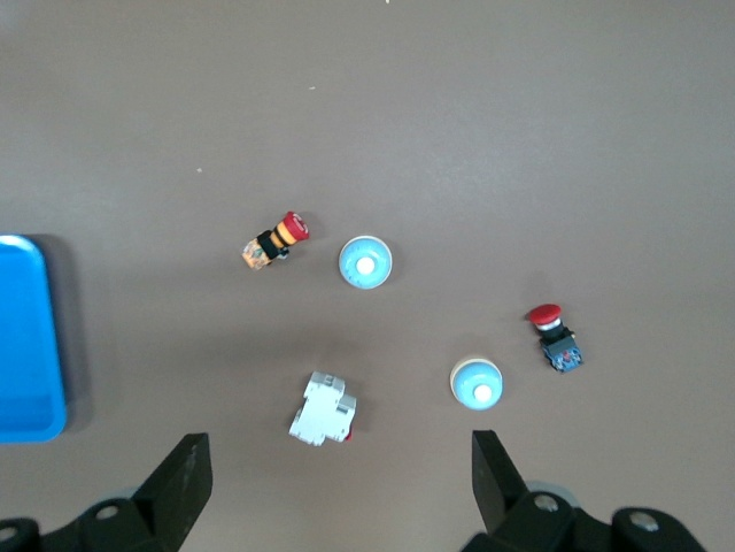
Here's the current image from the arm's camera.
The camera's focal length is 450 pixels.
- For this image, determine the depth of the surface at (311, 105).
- 51.8cm.
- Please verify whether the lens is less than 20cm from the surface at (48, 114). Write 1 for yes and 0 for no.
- 0
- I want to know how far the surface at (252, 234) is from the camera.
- 54.4cm.
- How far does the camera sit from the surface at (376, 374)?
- 56.8cm.
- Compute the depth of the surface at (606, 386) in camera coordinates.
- 56.0cm.
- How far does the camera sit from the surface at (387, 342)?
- 56.1cm.
